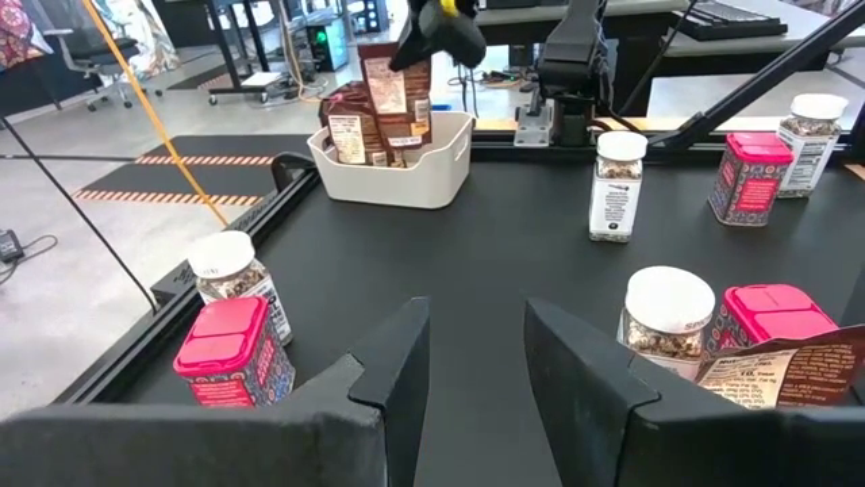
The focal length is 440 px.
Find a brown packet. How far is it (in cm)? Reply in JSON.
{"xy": [398, 88], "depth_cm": 49.1}
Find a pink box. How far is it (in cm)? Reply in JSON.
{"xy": [233, 364], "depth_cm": 26.6}
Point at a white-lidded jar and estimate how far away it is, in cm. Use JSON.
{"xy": [668, 310], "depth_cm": 23.9}
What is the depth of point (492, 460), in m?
0.28
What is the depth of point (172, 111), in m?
4.24
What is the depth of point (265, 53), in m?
4.67
